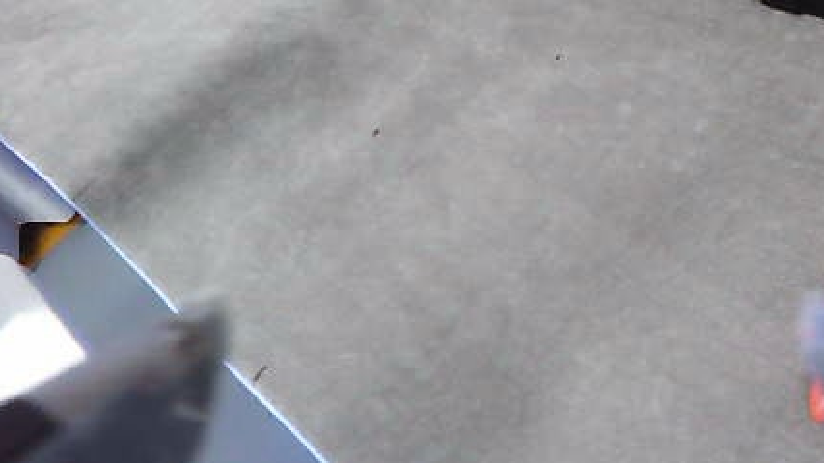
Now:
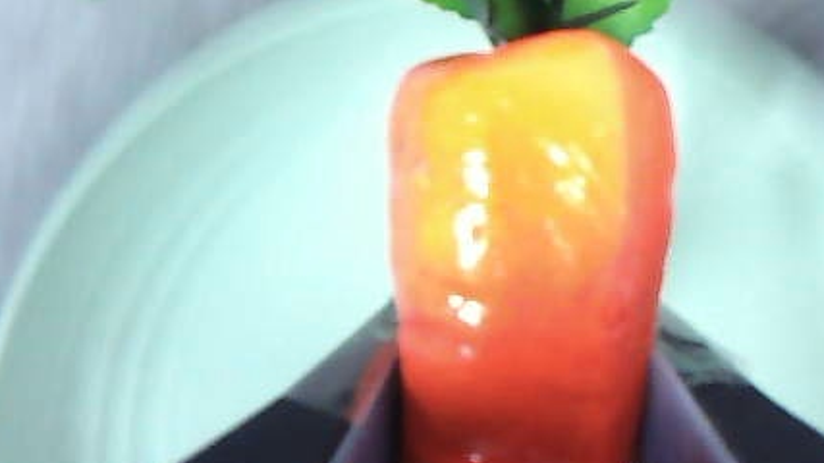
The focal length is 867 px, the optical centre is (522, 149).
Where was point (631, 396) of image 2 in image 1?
on the gripper
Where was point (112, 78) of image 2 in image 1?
[438, 88]
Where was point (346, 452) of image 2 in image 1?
on the gripper
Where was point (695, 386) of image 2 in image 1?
on the gripper
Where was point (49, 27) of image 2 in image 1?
[409, 69]
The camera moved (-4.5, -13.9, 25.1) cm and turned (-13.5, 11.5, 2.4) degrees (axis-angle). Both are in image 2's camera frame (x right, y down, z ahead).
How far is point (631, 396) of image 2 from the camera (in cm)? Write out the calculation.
In image 1: it moves with the camera, so can't triangulate
Estimated depth ≈ 10.4 cm
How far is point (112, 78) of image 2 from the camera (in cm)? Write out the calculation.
In image 1: (438, 88)
Lens distortion: small
With the camera's turn undone = (438, 88) rotated by (13.5, -11.5, -2.4) degrees = (240, -125)
Disparity in y = -125 − 78 = -203 px
Pixels from centre = -125 − 149 = -274 px
Depth = (focal length × move down − pixels from centre × move ahead) ÷ disparity = (867 × (-13.9) − (-274) × 25.1) ÷ (-203) = (-12051.3 − (-6877.4)) ÷ (-203) = -5173.9 ÷ (-203) = 25.5 cm
